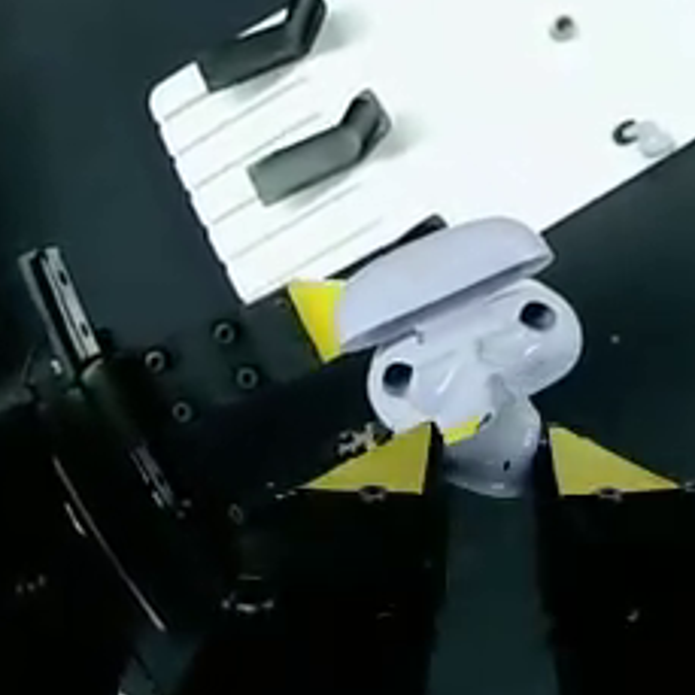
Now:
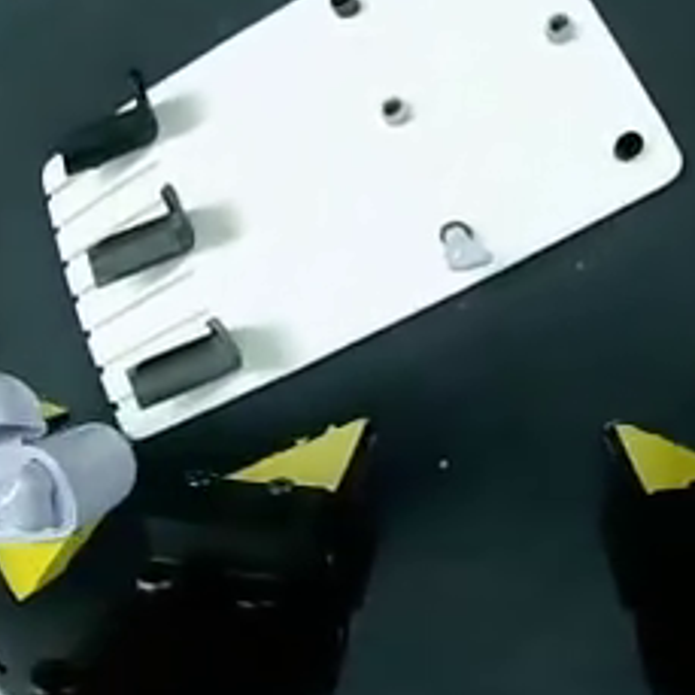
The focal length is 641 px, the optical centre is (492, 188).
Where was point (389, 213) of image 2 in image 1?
[567, 116]
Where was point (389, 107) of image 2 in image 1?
[560, 24]
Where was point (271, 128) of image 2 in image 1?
[439, 43]
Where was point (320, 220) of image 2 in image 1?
[499, 125]
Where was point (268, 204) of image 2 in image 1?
[445, 113]
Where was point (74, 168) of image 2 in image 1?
[213, 84]
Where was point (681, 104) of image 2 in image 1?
out of view
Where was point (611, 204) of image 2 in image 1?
out of view
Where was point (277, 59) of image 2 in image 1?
out of view
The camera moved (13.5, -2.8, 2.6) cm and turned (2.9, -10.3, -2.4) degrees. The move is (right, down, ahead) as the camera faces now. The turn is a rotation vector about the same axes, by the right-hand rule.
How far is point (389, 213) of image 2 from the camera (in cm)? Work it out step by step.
Match in image 1: (567, 116)
Lens distortion: small
Corrected for the turn = (567, 116) rotated by (-2.9, 10.3, 2.4) degrees = (689, 152)
Shift in x = 689 - 389 = 300 px
Pixels from centre = 689 - 492 = 197 px
Depth = (focal length * move right - pixels from centre * move ahead) / shift = (641 * 13.5 - 197 * 2.6) / 300 = (8653.5 - 512.2) / 300 = 8141.3 / 300 = 27.1 cm
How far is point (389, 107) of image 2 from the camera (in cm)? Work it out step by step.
Match in image 1: (560, 24)
Lens distortion: small
Corrected for the turn = (560, 24) rotated by (-2.9, 10.3, 2.4) degrees = (685, 58)
Shift in x = 685 - 389 = 296 px
Pixels from centre = 685 - 492 = 193 px
Depth = (focal length * move right - pixels from centre * move ahead) / shift = (641 * 13.5 - 193 * 2.6) / 296 = (8653.5 - 501.8) / 296 = 8151.7 / 296 = 27.5 cm
